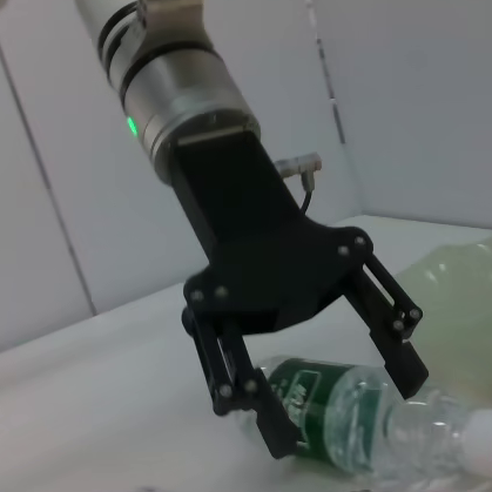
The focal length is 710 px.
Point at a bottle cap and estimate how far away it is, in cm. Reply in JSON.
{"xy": [490, 442], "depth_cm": 34.2}
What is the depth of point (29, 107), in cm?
85.2
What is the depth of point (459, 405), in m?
0.371
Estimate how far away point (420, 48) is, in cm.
82.6
